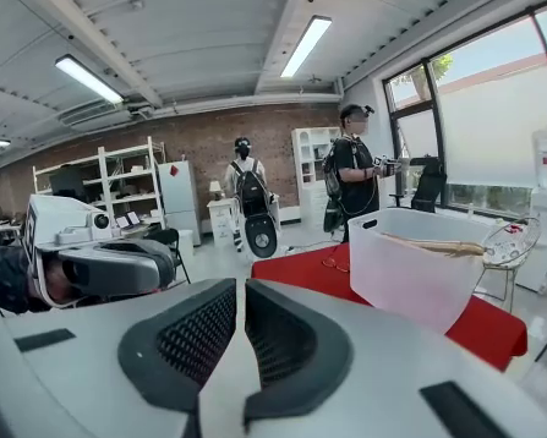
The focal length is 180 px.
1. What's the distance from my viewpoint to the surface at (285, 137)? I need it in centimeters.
418.6 cm
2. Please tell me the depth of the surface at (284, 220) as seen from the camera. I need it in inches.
182.5 in
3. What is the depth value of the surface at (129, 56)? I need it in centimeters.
154.5 cm
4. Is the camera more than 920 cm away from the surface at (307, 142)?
no
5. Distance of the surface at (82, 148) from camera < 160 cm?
no
